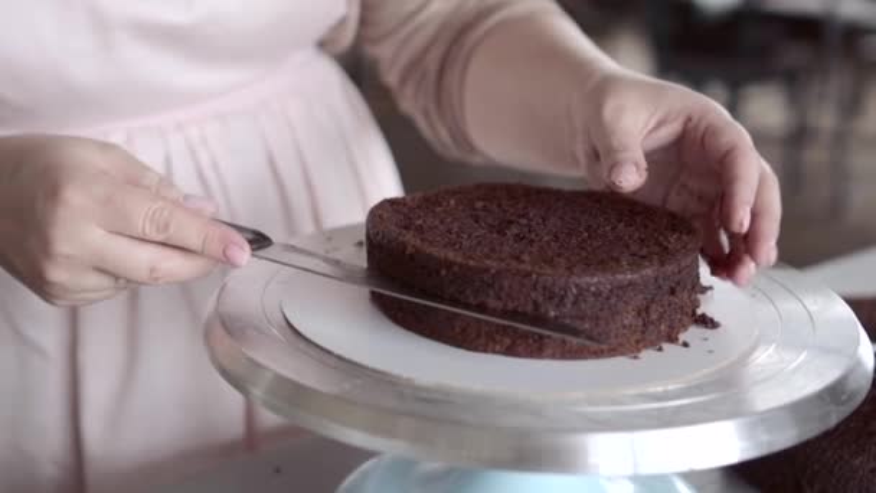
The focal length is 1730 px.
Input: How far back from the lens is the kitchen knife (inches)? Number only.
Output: 31.5
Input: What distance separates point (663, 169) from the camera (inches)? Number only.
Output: 37.2
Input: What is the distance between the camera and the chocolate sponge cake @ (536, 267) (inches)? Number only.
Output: 31.0
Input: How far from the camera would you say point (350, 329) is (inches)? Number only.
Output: 31.4
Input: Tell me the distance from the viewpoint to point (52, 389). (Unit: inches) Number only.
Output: 40.2
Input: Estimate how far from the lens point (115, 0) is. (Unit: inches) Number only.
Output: 38.2
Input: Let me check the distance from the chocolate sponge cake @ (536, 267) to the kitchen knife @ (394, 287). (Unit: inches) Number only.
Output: 2.6
